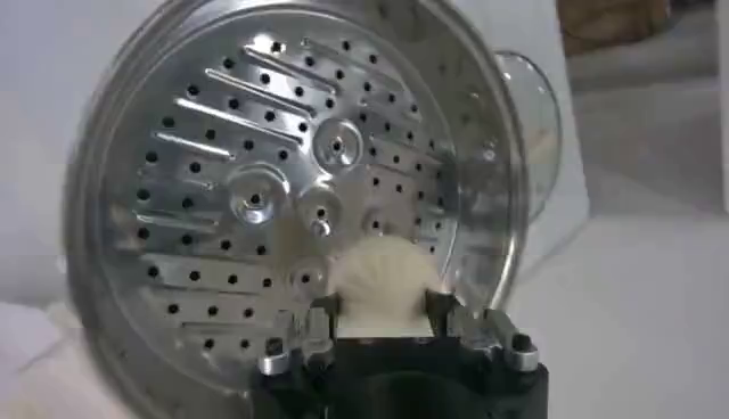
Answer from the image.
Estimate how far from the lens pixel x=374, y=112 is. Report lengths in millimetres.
Depth: 297 millimetres.
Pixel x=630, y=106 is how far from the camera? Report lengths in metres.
It's roughly 1.167 metres from the lens.
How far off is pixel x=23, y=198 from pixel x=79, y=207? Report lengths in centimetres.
I'd say 19.7 centimetres.
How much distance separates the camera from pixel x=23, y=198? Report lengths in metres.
The camera is 0.304 metres from pixel x=23, y=198.
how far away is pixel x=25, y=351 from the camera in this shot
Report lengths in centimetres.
Maybe 30.4 centimetres.
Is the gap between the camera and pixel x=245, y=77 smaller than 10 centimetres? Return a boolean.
False
